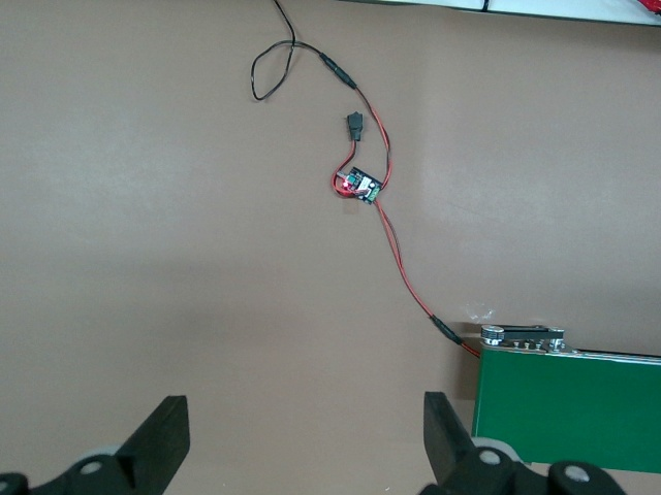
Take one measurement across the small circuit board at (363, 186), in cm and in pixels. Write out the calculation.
Actual size: about 5.7 cm
Edges: (341, 174), (376, 194)
Size in the image = sqrt((376 - 341)^2 + (194 - 174)^2) = 40 px
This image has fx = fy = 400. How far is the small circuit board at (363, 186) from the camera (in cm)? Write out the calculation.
Distance from the camera = focal length * actual size / size in the image = 400 * 5.7 / 40 = 57.0 cm
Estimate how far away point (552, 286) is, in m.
0.58
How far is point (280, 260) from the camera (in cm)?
58.5
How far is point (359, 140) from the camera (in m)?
0.57
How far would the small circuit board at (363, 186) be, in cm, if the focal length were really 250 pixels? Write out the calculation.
Distance from the camera = focal length * actual size / size in the image = 250 * 5.7 / 40 = 35.6 cm
